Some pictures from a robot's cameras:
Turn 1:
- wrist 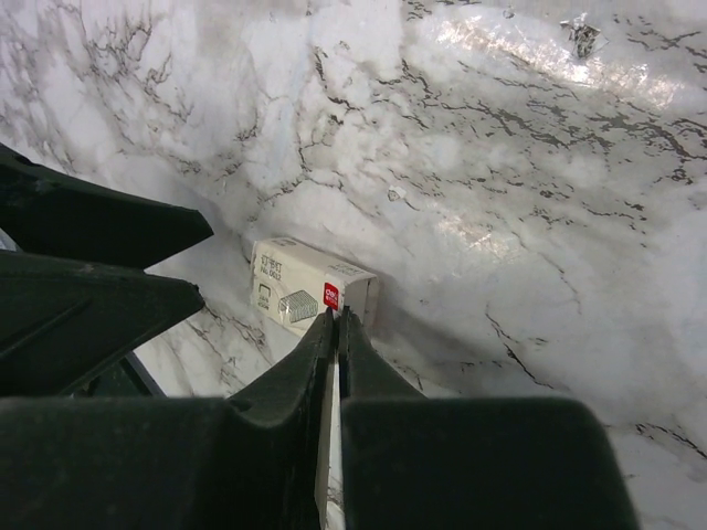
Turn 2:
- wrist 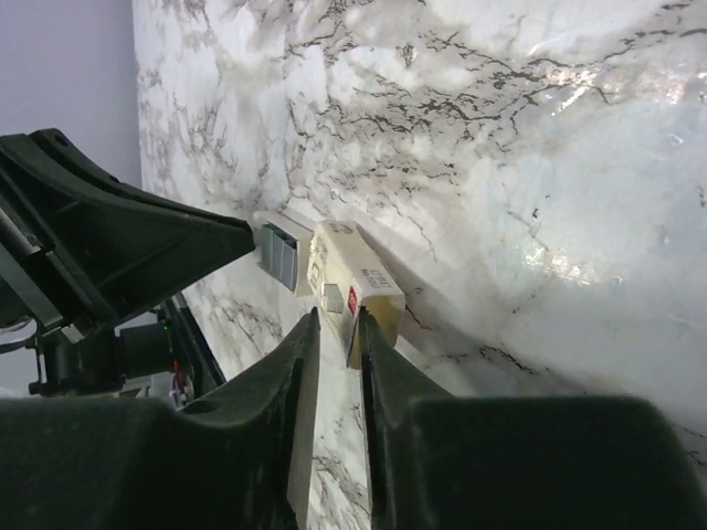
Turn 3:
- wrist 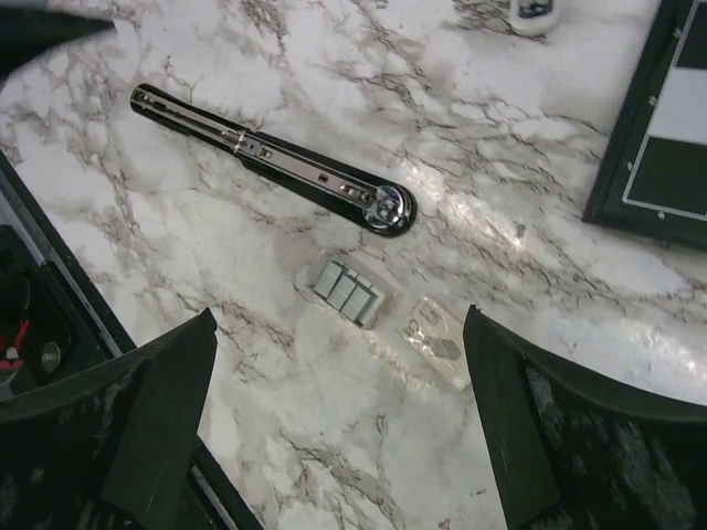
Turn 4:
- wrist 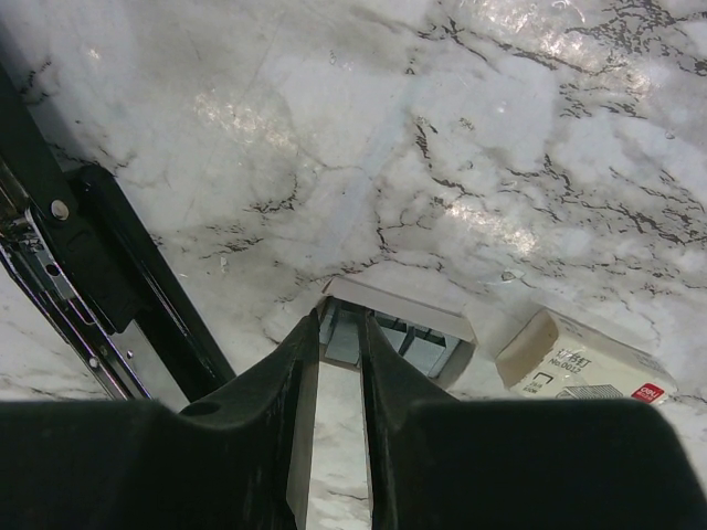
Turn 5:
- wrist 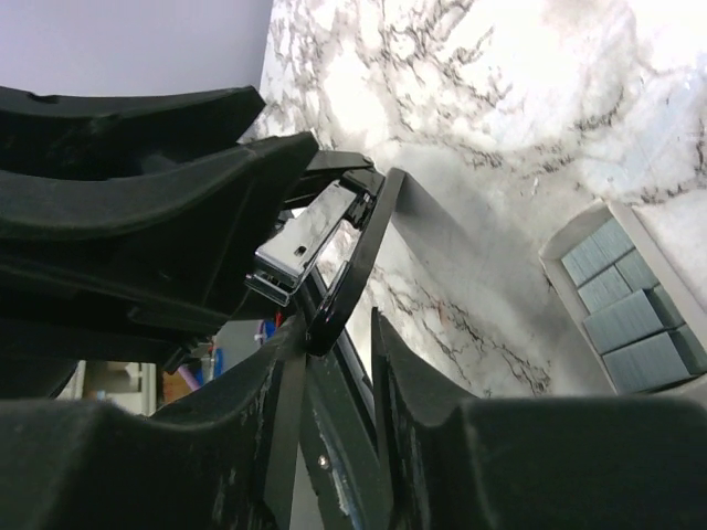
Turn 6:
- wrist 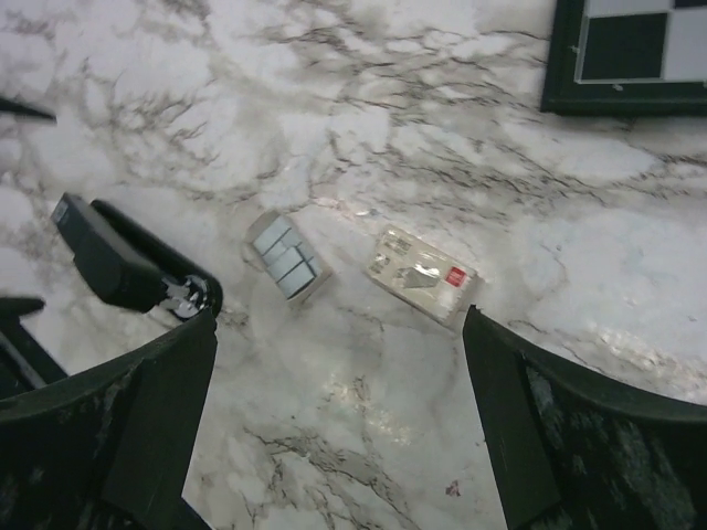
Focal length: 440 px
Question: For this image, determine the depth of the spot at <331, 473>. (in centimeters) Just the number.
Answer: 23.9

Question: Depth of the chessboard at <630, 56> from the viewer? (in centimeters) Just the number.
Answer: 20.4

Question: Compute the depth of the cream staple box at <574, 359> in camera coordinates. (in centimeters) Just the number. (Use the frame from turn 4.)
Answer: 14.9

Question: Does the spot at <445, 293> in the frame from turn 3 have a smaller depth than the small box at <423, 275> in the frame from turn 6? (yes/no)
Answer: no

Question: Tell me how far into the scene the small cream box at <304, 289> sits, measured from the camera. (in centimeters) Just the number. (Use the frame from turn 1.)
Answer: 16.0

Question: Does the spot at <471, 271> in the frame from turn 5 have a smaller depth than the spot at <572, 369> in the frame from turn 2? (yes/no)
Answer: no

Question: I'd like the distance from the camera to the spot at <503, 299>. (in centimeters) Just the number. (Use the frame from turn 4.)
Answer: 15.8

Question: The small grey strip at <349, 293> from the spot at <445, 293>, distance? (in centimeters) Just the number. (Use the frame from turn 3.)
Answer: 6.3

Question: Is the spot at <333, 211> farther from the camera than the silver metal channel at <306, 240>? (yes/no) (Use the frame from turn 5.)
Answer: yes

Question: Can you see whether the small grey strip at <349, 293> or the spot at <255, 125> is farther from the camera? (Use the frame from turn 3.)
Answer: spot at <255, 125>

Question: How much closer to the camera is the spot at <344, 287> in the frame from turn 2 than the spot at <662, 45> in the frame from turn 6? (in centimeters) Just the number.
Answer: 4.9

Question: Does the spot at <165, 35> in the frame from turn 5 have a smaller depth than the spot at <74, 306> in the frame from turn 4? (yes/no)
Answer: no

